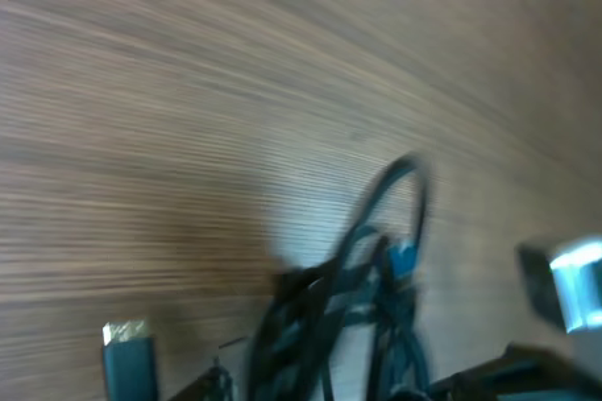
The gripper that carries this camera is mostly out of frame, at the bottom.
How much lateral travel brings the tool tip in line with the plug?

9.7 cm to the left.

